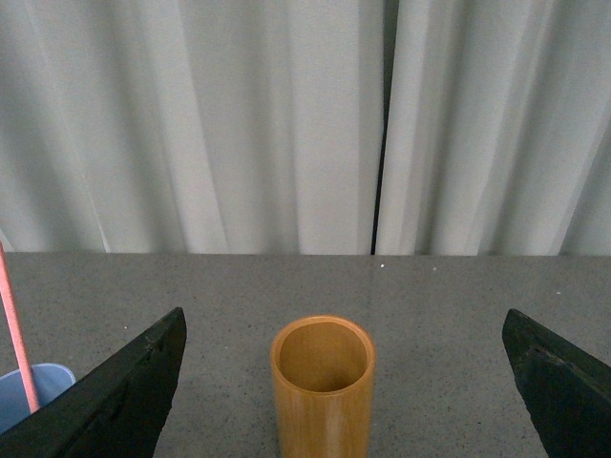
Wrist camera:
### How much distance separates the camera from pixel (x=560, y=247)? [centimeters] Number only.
66.6

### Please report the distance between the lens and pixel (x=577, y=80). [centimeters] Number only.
50.6

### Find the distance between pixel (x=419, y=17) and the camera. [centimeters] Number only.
45.6

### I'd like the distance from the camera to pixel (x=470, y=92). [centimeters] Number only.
52.3

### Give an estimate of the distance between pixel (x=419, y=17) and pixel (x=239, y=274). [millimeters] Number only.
434

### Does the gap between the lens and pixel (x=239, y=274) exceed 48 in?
No.

